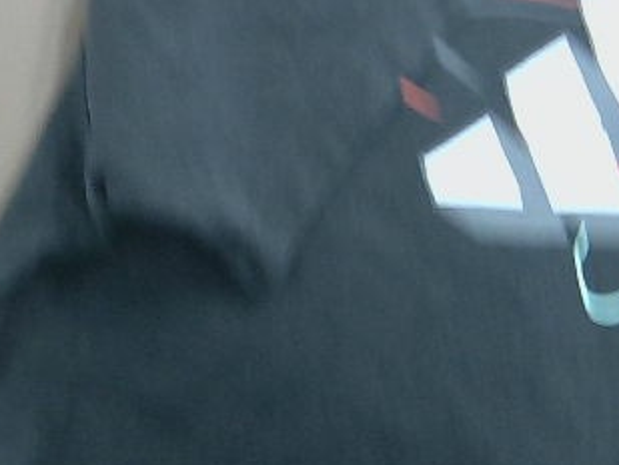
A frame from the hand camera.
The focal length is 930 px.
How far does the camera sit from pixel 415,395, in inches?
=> Estimated at 14.2 in.
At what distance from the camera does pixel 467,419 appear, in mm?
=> Depth: 366 mm.
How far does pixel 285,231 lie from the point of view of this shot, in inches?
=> Estimated at 13.6 in.
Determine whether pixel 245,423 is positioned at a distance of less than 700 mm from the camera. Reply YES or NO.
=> YES.
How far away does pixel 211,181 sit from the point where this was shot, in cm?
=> It's 33.4 cm away.
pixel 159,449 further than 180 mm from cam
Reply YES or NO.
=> YES.
